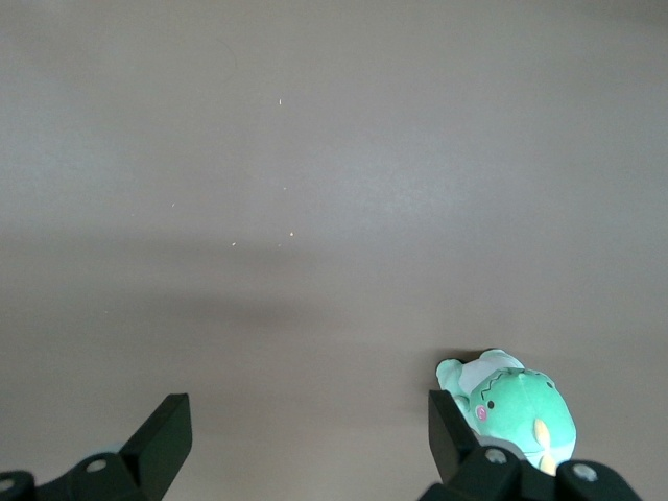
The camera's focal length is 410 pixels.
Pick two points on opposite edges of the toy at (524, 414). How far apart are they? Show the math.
Physical size ≈ 18.9 cm
Edge pixels: (439, 366), (574, 442)
Apparent size = sqrt((574 - 439)^2 + (442 - 366)^2) = 155 px
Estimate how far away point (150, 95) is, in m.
0.536
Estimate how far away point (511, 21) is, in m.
0.533
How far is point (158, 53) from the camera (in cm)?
53.1
